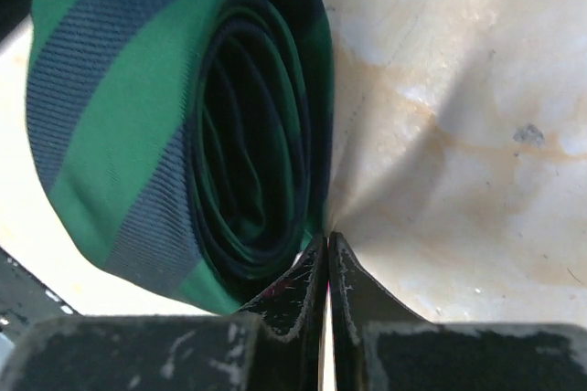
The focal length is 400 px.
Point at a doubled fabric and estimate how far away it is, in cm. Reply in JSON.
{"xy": [179, 97], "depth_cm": 7.7}
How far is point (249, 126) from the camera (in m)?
0.116
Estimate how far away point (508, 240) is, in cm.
12.1
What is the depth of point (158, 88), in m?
0.079
